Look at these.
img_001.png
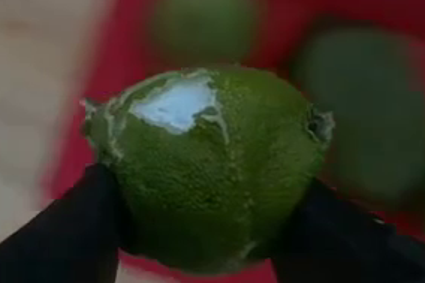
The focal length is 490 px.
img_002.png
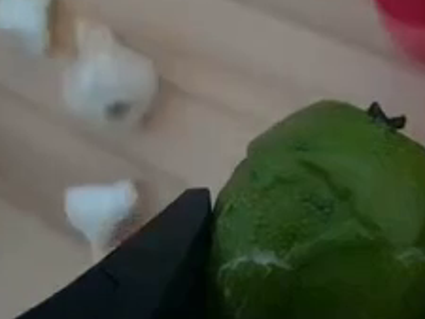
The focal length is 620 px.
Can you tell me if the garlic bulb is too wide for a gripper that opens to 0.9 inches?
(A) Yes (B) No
(A) Yes
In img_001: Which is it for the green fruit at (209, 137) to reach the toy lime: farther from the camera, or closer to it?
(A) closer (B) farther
(B) farther
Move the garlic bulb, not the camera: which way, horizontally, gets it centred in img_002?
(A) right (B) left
(A) right
